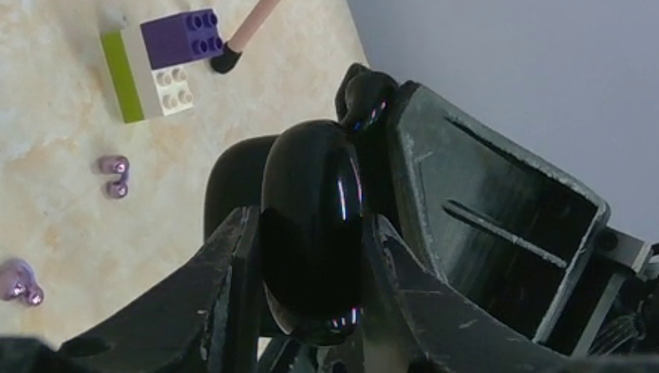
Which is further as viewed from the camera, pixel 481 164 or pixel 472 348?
pixel 481 164

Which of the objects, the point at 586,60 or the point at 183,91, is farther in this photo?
the point at 586,60

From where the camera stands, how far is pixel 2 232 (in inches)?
14.27

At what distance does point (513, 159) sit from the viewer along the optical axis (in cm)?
18.4

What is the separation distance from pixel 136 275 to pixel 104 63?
0.494 feet

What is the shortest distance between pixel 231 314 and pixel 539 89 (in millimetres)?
790

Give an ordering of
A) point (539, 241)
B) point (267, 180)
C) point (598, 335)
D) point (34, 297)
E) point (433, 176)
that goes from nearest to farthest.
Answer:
point (267, 180) < point (433, 176) < point (539, 241) < point (598, 335) < point (34, 297)

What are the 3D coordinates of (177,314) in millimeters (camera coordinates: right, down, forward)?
(-21, 17, 87)

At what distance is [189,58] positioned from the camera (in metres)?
0.408

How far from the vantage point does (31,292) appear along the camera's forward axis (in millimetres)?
369

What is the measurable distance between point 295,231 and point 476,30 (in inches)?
28.54

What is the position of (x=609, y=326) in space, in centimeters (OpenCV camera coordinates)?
(9.5, 4.7, 22.5)

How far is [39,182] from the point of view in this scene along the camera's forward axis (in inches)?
15.20

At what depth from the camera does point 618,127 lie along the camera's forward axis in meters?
0.811

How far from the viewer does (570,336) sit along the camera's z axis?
206mm

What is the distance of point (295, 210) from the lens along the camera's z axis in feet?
0.454

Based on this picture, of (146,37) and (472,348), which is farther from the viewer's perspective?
(146,37)

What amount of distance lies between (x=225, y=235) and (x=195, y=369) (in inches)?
2.23

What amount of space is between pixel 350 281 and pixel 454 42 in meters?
0.730

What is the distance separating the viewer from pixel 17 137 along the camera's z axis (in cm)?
37.5

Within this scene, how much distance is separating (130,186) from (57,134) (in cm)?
6.9

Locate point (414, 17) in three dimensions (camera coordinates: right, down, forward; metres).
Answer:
(0.108, -0.219, 0.821)

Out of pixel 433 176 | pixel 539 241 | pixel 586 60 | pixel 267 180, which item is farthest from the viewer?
pixel 586 60
